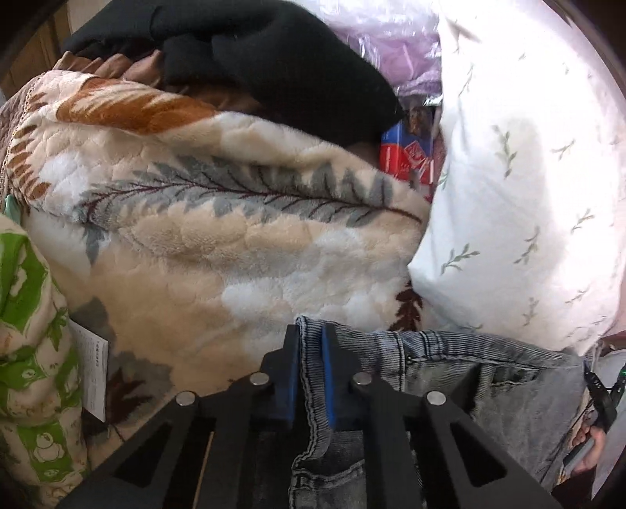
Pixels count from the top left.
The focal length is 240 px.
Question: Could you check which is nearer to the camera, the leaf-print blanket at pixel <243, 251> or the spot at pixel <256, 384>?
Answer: the spot at pixel <256, 384>

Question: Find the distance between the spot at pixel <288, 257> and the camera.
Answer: ~12.1 centimeters

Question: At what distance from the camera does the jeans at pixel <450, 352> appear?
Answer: ~12.3 centimeters

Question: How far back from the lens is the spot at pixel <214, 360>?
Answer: ~11.1 centimeters

